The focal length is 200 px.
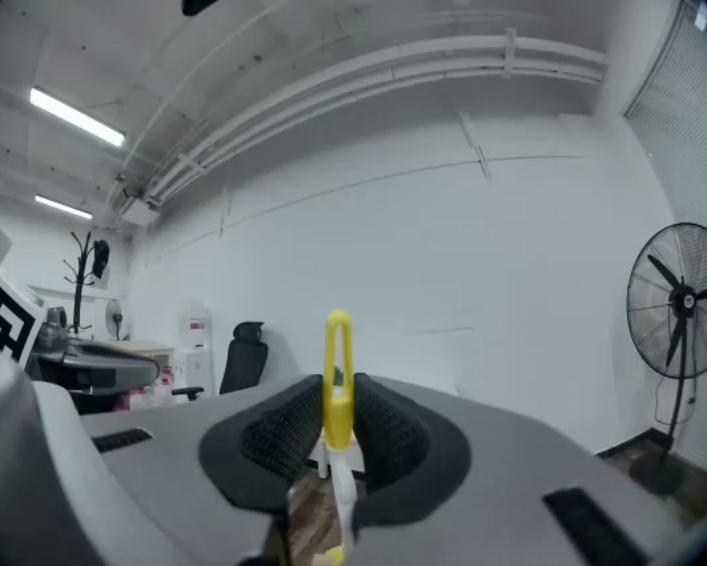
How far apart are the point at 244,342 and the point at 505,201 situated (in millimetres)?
2248

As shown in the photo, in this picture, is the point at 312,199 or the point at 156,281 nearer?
the point at 312,199

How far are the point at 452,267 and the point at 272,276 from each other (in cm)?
144.4

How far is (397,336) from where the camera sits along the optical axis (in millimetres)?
1280

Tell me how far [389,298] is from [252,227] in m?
1.584

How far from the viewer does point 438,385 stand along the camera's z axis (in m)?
1.139

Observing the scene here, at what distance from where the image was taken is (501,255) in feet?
3.710

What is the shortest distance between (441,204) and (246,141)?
1.930 metres

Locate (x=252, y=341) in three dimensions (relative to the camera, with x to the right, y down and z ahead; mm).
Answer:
(-795, 474, 1452)

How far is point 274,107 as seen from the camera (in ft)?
4.310

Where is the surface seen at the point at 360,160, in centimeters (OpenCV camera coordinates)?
(7.2, -107.0, 158.7)

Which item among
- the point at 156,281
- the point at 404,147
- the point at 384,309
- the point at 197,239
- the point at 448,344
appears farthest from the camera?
the point at 156,281

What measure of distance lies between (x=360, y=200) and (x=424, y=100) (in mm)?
1260

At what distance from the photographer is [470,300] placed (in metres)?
1.162

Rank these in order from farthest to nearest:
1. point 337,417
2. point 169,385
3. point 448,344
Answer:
1. point 169,385
2. point 448,344
3. point 337,417

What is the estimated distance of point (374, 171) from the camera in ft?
4.993

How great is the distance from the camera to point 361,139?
162.2cm

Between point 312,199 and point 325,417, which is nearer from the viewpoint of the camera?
point 325,417

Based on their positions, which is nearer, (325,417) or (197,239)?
(325,417)

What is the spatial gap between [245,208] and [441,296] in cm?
215.4

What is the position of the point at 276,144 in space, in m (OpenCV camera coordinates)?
(-0.924, -1.698, 2.038)

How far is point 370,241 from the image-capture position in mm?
1442

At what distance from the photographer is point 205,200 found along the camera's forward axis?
2428 mm
